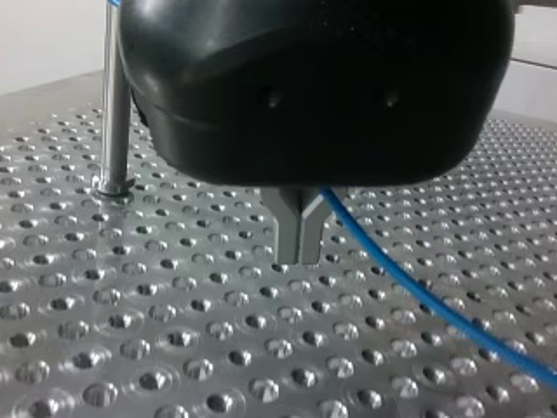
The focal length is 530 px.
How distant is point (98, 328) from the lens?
16.1 centimetres

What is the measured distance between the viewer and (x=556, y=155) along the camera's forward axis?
48.6cm

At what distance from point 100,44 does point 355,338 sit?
1167mm

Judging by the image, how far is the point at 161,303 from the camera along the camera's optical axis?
178 millimetres

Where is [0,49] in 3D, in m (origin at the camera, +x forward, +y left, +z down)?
(1.253, 0.661, -0.379)

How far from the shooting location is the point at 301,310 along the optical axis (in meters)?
0.19

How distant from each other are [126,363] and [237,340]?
0.04 meters

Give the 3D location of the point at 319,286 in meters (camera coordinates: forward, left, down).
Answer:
(0.208, -0.016, 0.031)

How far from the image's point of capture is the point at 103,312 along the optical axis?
16.8 centimetres

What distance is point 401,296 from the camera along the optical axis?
212mm

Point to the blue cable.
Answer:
(441, 309)

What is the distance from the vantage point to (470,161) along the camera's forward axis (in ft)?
1.38

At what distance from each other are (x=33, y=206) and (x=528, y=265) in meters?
0.23

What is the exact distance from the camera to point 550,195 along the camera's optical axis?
37.5 centimetres

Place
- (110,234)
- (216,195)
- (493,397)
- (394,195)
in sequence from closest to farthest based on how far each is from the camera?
(493,397) < (110,234) < (216,195) < (394,195)

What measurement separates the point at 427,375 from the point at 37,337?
12.2cm

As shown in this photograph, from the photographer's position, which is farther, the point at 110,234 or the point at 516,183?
the point at 516,183

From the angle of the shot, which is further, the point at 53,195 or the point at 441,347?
the point at 53,195
